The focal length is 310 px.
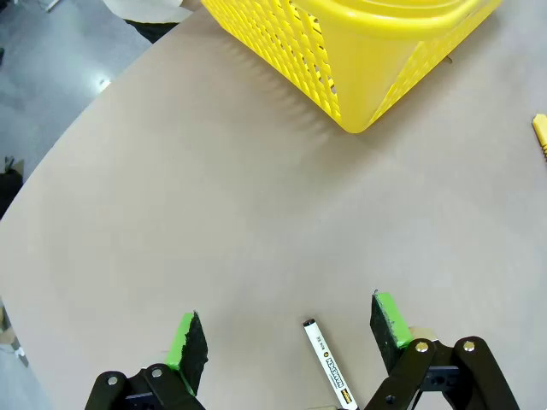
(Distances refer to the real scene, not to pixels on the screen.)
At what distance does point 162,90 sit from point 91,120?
3.87 inches

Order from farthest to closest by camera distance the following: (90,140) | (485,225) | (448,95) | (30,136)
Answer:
(30,136), (90,140), (448,95), (485,225)

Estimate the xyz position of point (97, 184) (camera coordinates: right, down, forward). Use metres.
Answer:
(-0.185, -0.025, 0.290)

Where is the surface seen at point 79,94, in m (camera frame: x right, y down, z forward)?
(-1.135, -0.674, 1.494)

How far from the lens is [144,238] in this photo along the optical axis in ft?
0.889

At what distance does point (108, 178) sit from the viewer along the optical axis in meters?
0.288

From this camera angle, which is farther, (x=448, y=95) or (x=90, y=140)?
(x=90, y=140)

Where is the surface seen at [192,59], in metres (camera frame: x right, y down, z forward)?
(-0.083, -0.157, 0.293)

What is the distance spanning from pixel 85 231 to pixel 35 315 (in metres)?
0.143

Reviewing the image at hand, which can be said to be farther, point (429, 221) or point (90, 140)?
point (90, 140)

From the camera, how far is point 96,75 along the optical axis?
4.903ft

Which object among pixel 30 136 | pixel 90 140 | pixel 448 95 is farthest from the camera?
pixel 30 136

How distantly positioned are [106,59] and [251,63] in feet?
5.664

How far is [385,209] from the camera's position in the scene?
0.240 m

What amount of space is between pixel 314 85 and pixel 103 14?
221.9 cm

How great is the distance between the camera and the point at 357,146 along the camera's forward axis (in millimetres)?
251

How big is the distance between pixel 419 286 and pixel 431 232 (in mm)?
45

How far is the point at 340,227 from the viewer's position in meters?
0.244

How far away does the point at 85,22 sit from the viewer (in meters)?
1.624

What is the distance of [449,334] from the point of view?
214 millimetres

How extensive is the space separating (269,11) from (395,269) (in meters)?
0.204

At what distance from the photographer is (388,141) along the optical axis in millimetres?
247

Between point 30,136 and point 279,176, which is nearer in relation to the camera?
point 279,176
